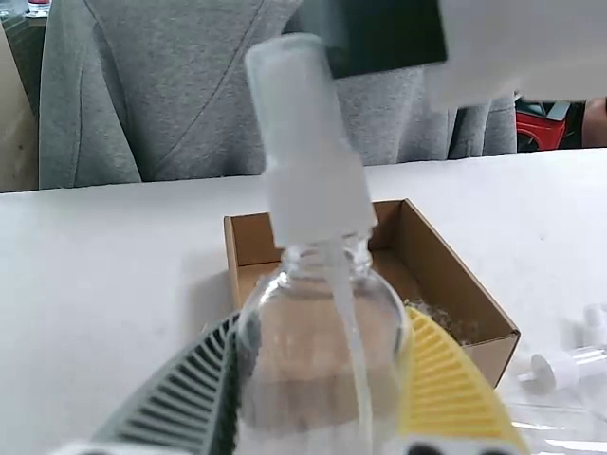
[request] What is the distance between the camera and the spot at (525, 312)? Reply in plain English.
[reply] Roughly 13.6 inches from the viewpoint.
[request] I'm checking: the spot at (276, 132) further than 10 inches from the camera? (yes/no)
[reply] no
[request] Which is farther out, the spot at (190, 227) or the spot at (278, 293)? Reply in plain English.
[reply] The spot at (190, 227), I'd say.
[request] If I'm looking through this camera, how far away is the spot at (139, 228)? Reply in plain English.
[reply] 17.1 inches or so.
[request] What distance separates the spot at (86, 253) from the camera? Reply in plain English.
[reply] 15.8 inches.
[request] From the camera's point of view, is the spot at (151, 267) more than 30 inches away? (yes/no)
[reply] no
